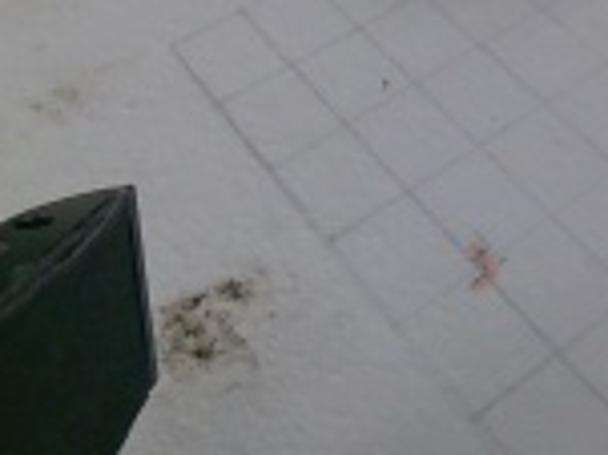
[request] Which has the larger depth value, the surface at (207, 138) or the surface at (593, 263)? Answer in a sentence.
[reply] Between the surface at (207, 138) and the surface at (593, 263), the greater distance from the camera belongs to the surface at (207, 138).
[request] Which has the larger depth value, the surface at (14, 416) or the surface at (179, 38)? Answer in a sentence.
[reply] Between the surface at (14, 416) and the surface at (179, 38), the greater distance from the camera belongs to the surface at (179, 38).
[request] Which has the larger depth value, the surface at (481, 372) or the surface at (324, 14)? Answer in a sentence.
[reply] Between the surface at (481, 372) and the surface at (324, 14), the greater distance from the camera belongs to the surface at (324, 14).
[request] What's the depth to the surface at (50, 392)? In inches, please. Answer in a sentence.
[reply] The camera is separated from the surface at (50, 392) by 3.2 inches.
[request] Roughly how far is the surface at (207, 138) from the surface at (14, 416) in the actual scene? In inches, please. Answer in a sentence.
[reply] The distance separating the surface at (207, 138) and the surface at (14, 416) is roughly 5.1 inches.
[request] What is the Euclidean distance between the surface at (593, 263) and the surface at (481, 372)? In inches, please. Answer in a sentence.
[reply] A straight line from the surface at (593, 263) to the surface at (481, 372) would be 1.3 inches long.
